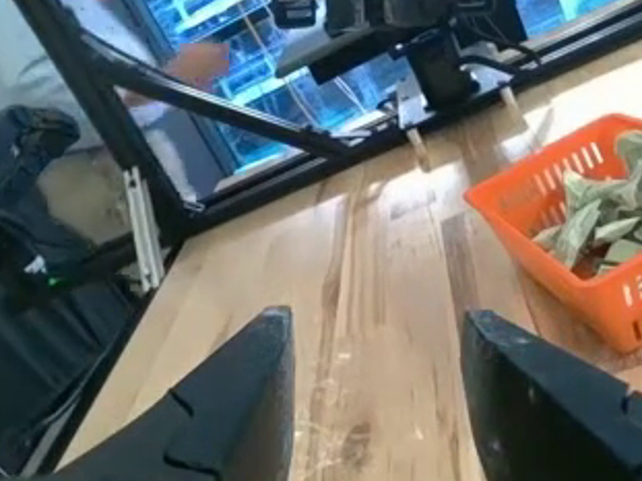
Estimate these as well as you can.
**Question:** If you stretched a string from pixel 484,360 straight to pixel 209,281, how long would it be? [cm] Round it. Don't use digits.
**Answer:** Sixty-two centimetres.

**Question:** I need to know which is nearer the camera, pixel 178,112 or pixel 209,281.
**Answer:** Pixel 209,281.

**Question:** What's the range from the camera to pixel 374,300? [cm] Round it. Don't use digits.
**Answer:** Fifty centimetres.

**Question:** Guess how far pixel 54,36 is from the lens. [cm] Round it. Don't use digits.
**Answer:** Seventy-five centimetres.

